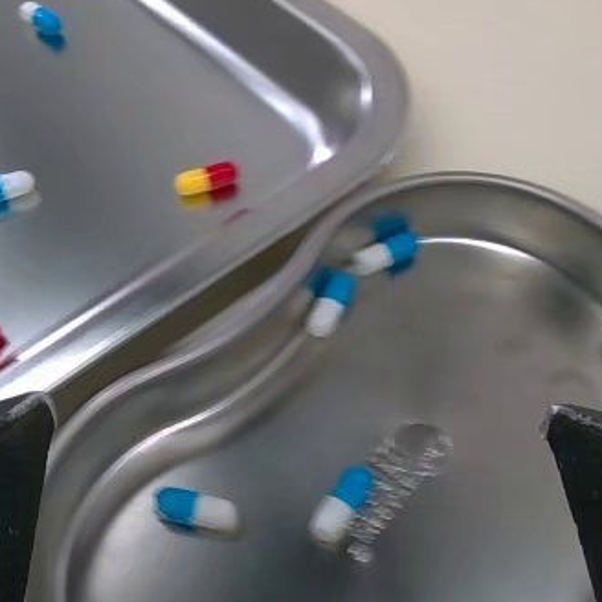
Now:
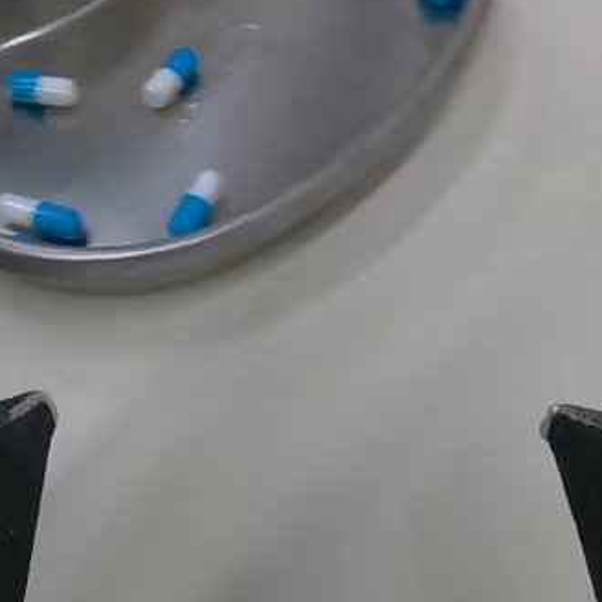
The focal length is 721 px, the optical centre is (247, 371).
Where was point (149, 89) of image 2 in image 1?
[319, 526]
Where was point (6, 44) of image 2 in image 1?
[154, 438]
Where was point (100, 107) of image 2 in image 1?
[258, 526]
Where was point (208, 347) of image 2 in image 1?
out of view
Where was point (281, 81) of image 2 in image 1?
[464, 500]
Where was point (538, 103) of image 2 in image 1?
out of view
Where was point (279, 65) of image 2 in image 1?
[461, 474]
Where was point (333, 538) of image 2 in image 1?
out of view
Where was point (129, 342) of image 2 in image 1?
out of view
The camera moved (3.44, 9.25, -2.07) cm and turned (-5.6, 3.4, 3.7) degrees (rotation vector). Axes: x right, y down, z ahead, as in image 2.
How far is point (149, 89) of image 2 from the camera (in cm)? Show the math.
Match in image 1: (319, 526)
Lens distortion: small
Corrected for the turn = (319, 526) rotated by (5.6, -3.4, -3.7) degrees = (283, 450)
Parallax in y = 450 − 89 = 361 px
Pixels from centre = 450 − 371 = 79 px
Depth = (focal length × move down − pixels from centre × move ahead) ÷ parallax = (721 × 9.25 − 79 × (-2.07)) ÷ 361 = (6669.25 − (-163.53)) ÷ 361 = 6832.78 ÷ 361 = 18.9 cm
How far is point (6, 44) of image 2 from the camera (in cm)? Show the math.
Match in image 1: (154, 438)
Lens distortion: small
Corrected for the turn = (154, 438) rotated by (5.6, -3.4, -3.7) degrees = (113, 375)
Parallax in y = 375 − 44 = 331 px
Pixels from centre = 375 − 371 = 4 px
Depth = (focal length × move down − pixels from centre × move ahead) ÷ parallax = (721 × 9.25 − 4 × (-2.07)) ÷ 331 = (6669.25 − (-8.28)) ÷ 331 = 6677.53 ÷ 331 = 20.2 cm
